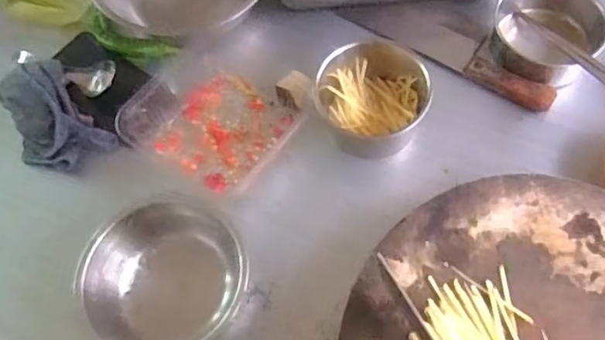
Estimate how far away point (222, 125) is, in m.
0.627
